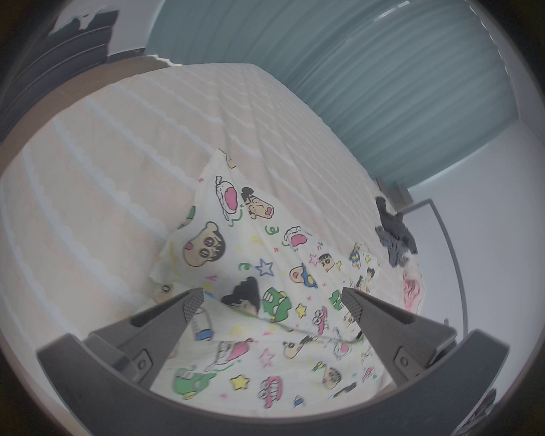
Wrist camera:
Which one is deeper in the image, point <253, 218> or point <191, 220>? point <253, 218>
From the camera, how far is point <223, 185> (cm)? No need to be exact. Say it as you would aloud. nineteen centimetres
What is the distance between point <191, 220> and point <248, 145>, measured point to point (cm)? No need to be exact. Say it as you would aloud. twenty-one centimetres
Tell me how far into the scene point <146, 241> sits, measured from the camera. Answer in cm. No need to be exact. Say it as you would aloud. thirteen centimetres
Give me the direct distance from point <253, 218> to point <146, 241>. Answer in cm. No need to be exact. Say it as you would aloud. fifteen centimetres
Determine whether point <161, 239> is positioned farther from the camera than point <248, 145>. no
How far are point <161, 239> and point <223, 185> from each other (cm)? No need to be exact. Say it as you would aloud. ten centimetres
